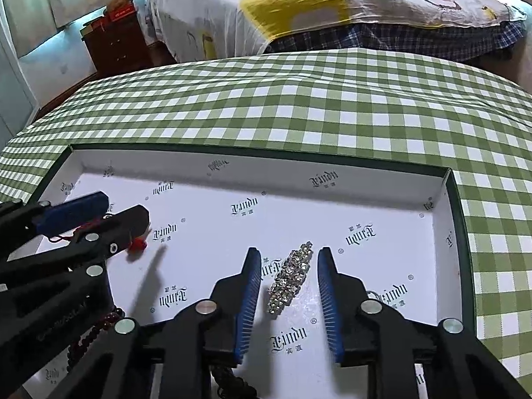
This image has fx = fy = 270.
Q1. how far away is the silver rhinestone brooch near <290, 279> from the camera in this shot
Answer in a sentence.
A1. Looking through the camera, the silver rhinestone brooch near <290, 279> is about 14.2 cm away.

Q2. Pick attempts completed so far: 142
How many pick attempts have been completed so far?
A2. 142 pick attempts have been completed so far.

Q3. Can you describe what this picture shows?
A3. A black gripper is held over a white tray with a sparkly silver piece between its fingers, on a table covered with a checkered cloth.

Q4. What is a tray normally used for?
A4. A tray is normally used for holding or carrying things.

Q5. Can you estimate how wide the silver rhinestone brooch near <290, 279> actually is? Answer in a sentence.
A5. From the image, the width of the silver rhinestone brooch near <290, 279> is estimated at 1.6 cm.

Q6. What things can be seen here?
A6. There is a black gripper, a white printed tray, a sparkly silver piece, a red item, some dark beaded items, a checkered tablecloth and patterned fabric in the background.

